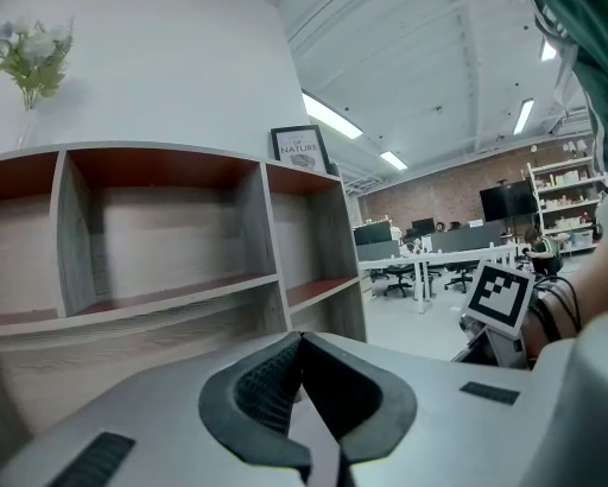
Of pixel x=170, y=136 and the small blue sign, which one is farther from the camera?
not in frame
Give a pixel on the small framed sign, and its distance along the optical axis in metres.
x=301, y=147, 0.51 m
